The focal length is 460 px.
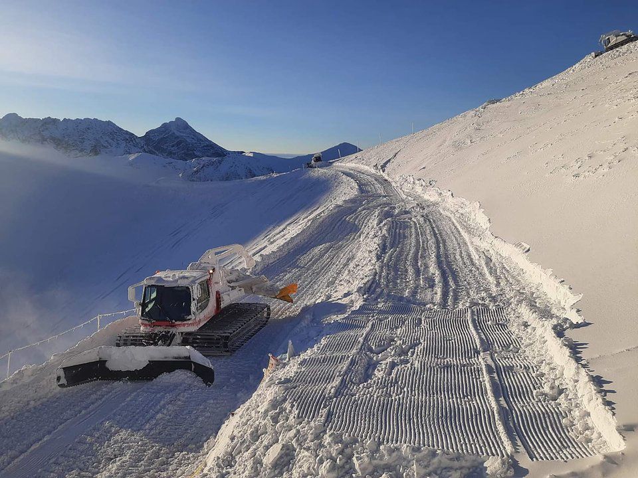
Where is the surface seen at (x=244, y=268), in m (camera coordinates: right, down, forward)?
(-2.48, 0.98, 15.23)

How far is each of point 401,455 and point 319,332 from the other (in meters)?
4.30

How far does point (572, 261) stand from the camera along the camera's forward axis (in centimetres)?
909

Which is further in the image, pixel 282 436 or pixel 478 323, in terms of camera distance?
pixel 478 323

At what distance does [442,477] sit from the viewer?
414 cm

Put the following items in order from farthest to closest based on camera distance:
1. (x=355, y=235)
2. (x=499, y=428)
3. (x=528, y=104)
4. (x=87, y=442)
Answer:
(x=528, y=104) → (x=355, y=235) → (x=87, y=442) → (x=499, y=428)

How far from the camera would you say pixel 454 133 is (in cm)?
3484

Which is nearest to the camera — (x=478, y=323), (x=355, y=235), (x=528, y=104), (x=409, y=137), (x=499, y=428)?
(x=499, y=428)

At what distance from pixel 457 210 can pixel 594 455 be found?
47.9ft

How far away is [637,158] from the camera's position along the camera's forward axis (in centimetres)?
1155

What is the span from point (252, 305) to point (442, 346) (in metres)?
4.69

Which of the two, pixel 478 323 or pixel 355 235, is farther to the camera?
pixel 355 235

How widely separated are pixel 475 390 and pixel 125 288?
1588cm

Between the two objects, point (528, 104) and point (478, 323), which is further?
point (528, 104)

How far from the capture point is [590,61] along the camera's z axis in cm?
4509

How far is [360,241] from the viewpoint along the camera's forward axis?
621 inches

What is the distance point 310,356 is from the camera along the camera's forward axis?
7352mm

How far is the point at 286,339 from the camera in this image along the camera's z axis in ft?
29.5

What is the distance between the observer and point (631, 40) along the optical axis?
155 feet

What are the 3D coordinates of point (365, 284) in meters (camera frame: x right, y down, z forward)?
(1.12, 1.09, 10.94)

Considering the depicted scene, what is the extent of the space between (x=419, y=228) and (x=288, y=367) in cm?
1054

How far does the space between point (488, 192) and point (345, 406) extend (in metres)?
13.8

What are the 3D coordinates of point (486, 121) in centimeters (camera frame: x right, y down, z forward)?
(1248, -878, 3412)
